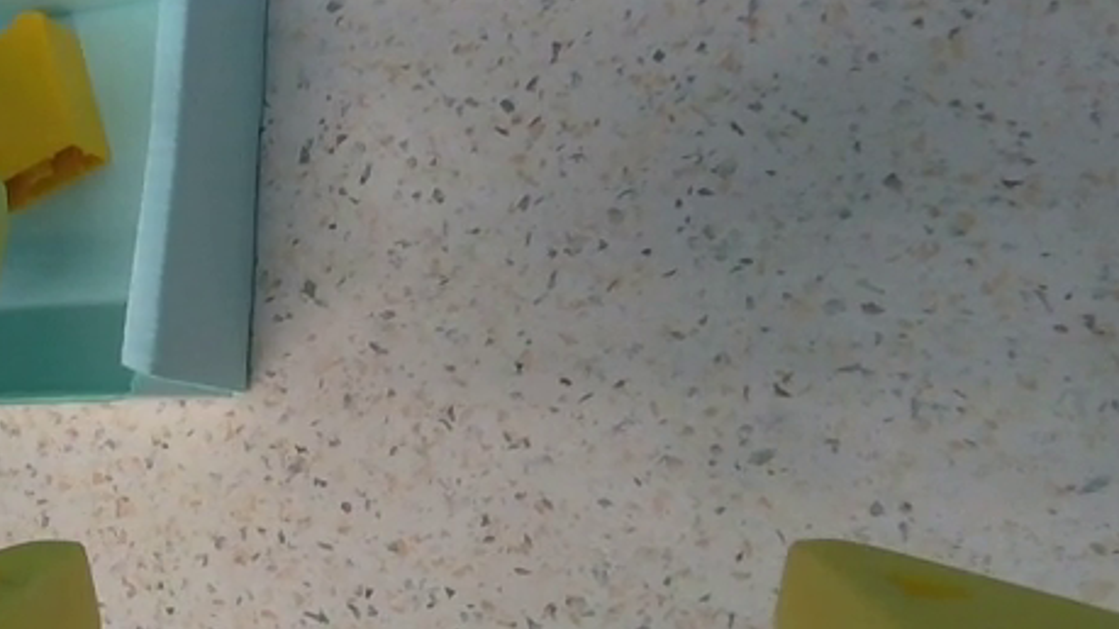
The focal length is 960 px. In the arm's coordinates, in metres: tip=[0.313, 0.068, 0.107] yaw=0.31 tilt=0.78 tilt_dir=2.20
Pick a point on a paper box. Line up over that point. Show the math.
Paper box: pixel (198, 127)
Going straight down, the gripper lands at: (583, 544)
Error right in the picture ≈ -0.068 m
Error up in the picture ≈ 0.080 m
Picture right, in the arm's axes = (cos(yaw), sin(yaw)) = (cos(0.31), sin(0.31)) = (0.952, 0.305)
Picture up, in the arm's axes = (-sin(yaw), cos(yaw)) = (-0.305, 0.952)
Move = error right × picture right + error up × picture up = -0.068 × (0.952, 0.305) + 0.080 × (-0.305, 0.952) = (-0.089, 0.055) m
Target = tip + move = (0.313, 0.068) + (-0.089, 0.055) = (0.224, 0.123) m
Length of the move = √((-0.089)² + 0.055²) = 0.105 m
Lined up to begin with (within 0.02 m)? 0.105 ≥ 0.02, so no
